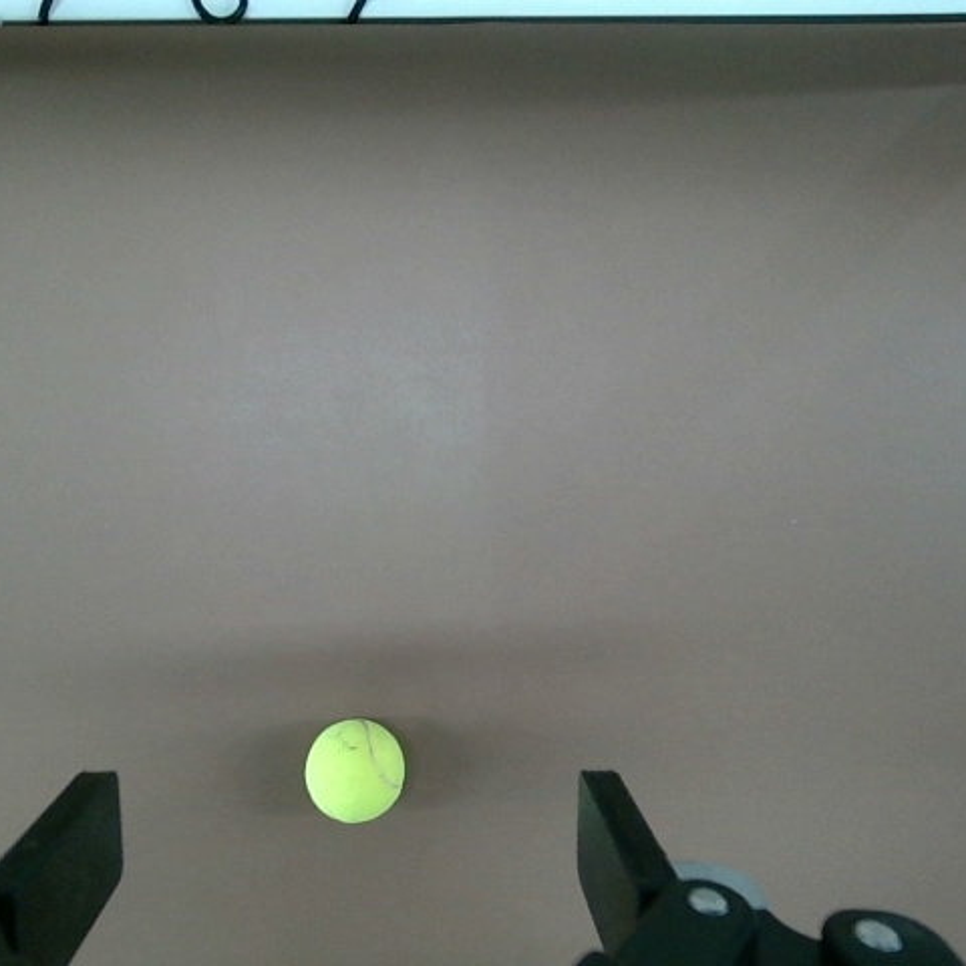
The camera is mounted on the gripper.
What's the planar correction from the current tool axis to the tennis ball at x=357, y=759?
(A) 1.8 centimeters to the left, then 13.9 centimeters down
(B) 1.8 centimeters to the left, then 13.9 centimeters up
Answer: (A) 1.8 centimeters to the left, then 13.9 centimeters down
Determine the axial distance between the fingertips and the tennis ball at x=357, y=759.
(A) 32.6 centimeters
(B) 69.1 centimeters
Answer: (A) 32.6 centimeters
